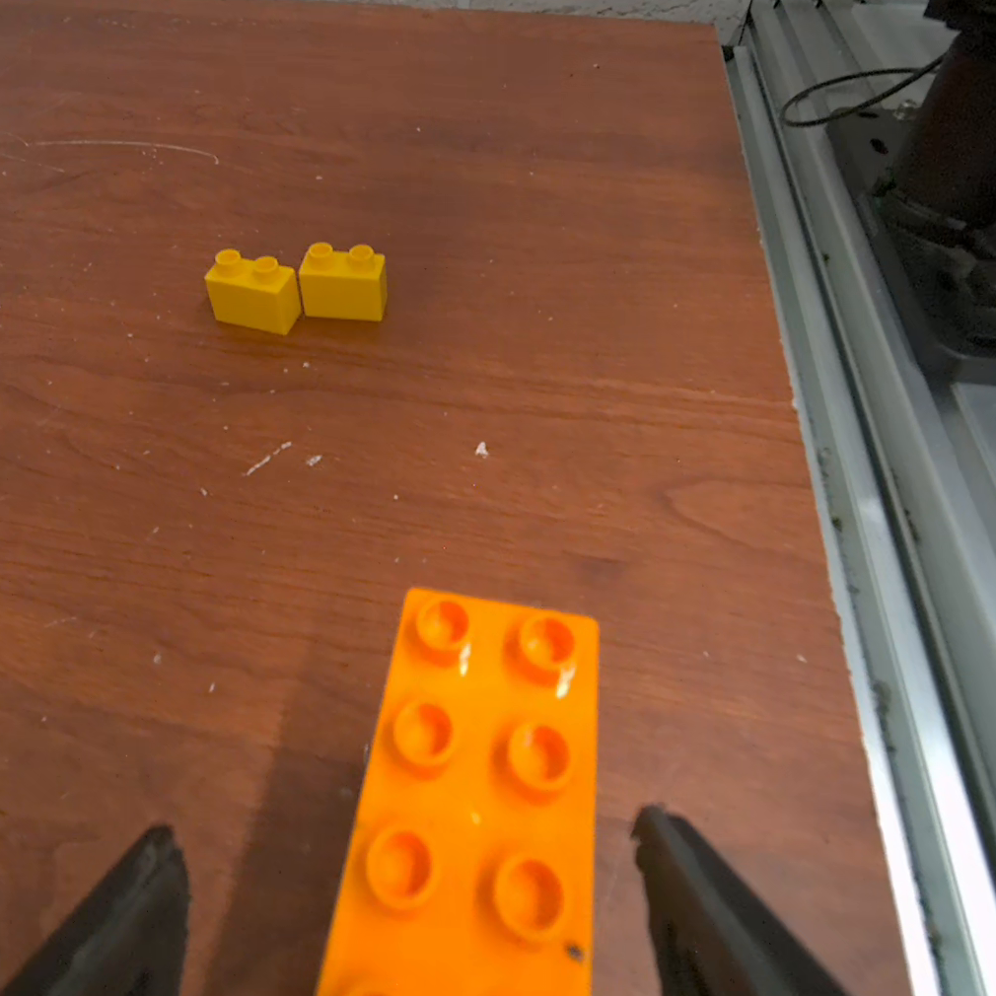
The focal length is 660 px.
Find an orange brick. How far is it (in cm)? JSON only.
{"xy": [458, 954], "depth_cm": 8.3}
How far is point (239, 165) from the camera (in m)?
0.340
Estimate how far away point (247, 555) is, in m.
0.194
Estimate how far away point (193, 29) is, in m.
0.471
